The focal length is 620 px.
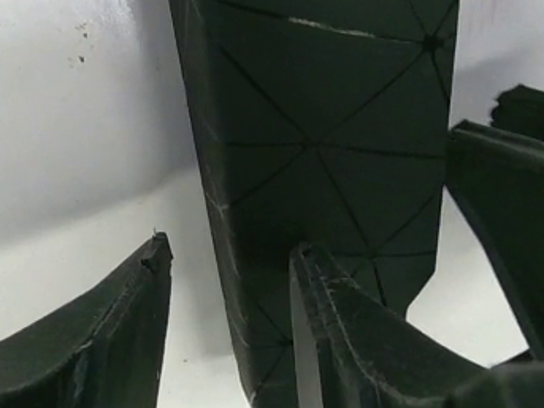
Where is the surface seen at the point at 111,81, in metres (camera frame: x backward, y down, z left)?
(-0.147, -0.029, 0.038)

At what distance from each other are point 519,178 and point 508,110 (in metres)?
0.042

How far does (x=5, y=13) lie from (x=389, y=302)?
0.390ft

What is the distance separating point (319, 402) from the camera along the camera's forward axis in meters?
0.092

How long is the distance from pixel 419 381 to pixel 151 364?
65 mm

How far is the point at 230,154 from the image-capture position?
0.443ft

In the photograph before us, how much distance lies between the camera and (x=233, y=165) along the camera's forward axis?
0.137m

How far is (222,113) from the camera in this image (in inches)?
5.09

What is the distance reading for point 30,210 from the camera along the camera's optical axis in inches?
6.11

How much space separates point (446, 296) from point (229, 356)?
0.096m

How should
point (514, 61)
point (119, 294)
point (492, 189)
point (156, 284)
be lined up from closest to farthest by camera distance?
1. point (119, 294)
2. point (156, 284)
3. point (492, 189)
4. point (514, 61)

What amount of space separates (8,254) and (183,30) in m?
0.075

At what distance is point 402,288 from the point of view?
169mm

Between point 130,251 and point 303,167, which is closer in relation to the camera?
point 303,167

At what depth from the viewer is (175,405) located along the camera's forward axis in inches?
8.60

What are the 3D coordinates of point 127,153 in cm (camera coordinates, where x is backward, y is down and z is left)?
(-15.9, -1.3, 3.7)

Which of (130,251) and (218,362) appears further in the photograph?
(218,362)

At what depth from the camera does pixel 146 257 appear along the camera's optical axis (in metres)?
0.127

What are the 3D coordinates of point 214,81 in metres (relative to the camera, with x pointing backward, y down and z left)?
(-0.125, -0.025, 0.012)

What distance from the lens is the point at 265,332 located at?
0.168 m

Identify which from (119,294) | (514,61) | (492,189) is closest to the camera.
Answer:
(119,294)

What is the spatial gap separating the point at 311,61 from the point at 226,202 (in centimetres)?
3.8

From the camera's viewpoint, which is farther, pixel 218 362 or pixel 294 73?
pixel 218 362
